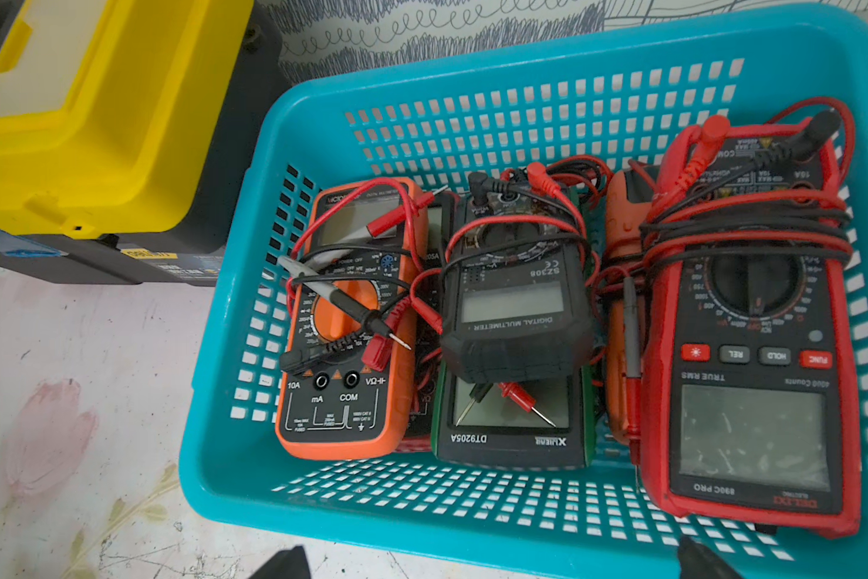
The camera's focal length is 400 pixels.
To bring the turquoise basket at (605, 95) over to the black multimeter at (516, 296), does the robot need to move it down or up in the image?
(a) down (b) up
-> (a)
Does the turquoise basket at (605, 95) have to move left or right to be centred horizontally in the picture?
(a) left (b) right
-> (a)
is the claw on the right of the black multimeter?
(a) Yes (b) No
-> (b)
